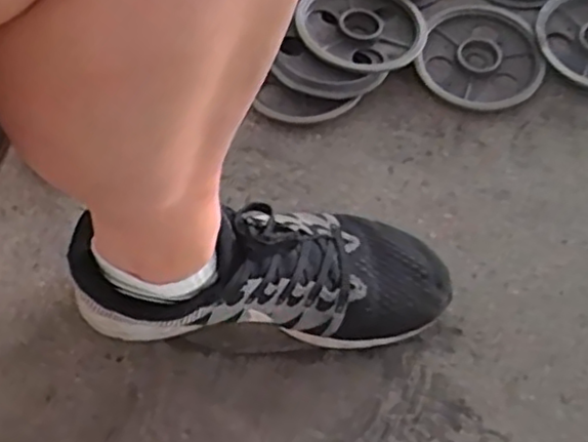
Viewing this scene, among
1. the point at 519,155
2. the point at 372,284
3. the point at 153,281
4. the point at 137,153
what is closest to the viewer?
the point at 137,153

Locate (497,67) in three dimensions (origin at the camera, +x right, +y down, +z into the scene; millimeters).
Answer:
(196, -148, 679)

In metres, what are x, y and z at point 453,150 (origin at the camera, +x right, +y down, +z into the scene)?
(0.146, -0.065, 0.644)

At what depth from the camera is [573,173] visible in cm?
63.1

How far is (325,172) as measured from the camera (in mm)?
632

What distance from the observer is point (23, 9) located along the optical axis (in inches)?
7.98

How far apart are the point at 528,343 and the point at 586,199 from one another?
14.5 centimetres

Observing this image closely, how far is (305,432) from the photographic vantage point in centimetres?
52.7

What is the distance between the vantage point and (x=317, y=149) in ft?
2.106

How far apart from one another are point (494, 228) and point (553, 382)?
0.135 meters

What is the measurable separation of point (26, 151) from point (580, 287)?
1.504 feet

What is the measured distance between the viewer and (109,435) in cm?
53.1

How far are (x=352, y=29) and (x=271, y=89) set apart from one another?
0.102 m

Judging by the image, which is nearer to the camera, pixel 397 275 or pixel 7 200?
pixel 397 275

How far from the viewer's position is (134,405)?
0.540 m

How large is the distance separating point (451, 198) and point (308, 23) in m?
0.225

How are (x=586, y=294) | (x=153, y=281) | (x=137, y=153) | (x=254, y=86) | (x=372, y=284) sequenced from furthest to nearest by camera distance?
1. (x=586, y=294)
2. (x=372, y=284)
3. (x=153, y=281)
4. (x=254, y=86)
5. (x=137, y=153)

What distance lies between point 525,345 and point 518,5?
1.176 feet

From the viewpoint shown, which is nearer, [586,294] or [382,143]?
[586,294]

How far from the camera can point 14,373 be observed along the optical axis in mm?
552

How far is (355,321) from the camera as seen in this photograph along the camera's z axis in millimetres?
522

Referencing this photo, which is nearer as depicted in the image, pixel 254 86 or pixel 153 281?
pixel 254 86

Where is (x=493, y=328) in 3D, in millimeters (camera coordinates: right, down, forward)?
(160, 87, 562)
